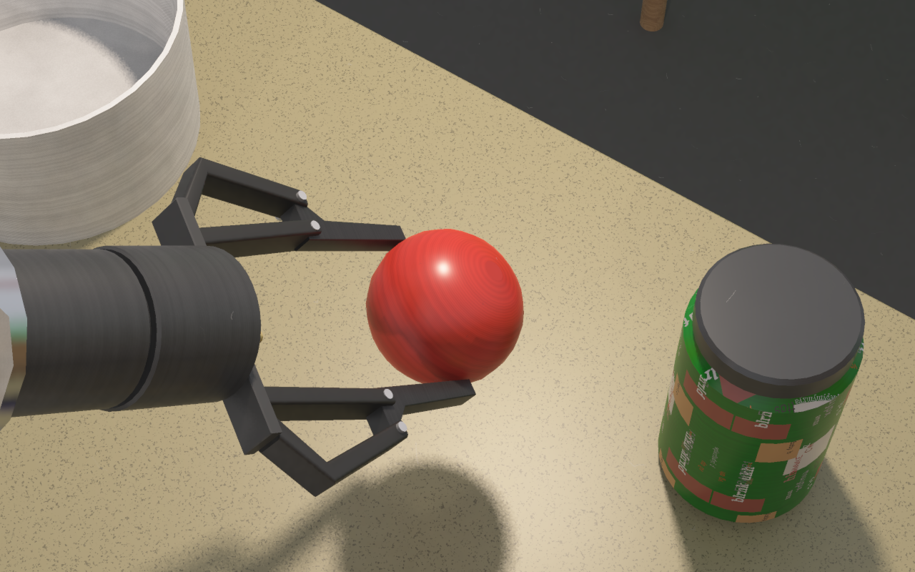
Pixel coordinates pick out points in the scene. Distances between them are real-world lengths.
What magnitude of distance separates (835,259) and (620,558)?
1075mm

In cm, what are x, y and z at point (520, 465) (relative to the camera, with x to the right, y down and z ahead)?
(3.1, 8.9, 84.3)

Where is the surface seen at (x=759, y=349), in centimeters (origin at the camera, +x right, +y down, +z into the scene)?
(12.9, 2.7, 72.4)

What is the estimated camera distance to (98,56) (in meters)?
0.984

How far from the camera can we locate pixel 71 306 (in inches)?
22.44

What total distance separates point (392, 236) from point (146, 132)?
0.194m

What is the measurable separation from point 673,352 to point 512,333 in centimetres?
16.7

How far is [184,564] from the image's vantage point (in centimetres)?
81.2

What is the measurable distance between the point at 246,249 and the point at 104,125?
7.71 inches

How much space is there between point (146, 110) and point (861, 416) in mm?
397

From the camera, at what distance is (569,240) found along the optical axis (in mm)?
918

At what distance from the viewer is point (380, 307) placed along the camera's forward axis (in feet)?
2.401

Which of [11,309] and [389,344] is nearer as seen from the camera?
[11,309]

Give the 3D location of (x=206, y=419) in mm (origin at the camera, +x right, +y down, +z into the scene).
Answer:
(-127, 67, 856)

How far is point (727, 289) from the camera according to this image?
0.741m

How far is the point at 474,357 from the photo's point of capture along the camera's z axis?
2.388ft

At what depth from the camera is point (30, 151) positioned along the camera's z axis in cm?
84.6

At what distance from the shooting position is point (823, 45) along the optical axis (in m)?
1.996

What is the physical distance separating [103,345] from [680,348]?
0.937 ft

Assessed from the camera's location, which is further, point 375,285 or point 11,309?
point 375,285
